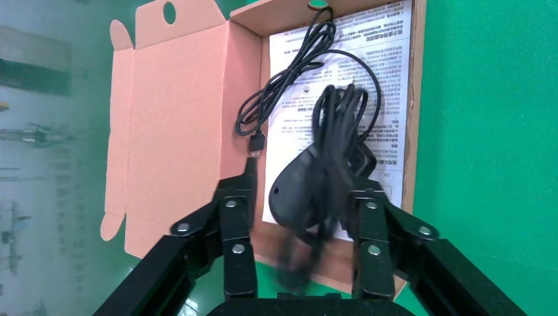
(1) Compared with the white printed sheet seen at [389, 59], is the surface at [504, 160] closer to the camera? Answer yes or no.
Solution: yes
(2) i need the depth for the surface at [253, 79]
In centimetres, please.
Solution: I'd say 29.6 centimetres.
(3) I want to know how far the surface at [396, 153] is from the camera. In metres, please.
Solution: That's 0.223 metres.
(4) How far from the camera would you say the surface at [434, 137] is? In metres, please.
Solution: It's 0.209 metres away.
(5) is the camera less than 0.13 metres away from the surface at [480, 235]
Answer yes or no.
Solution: no
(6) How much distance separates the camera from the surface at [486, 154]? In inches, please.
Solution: It's about 7.5 inches away.
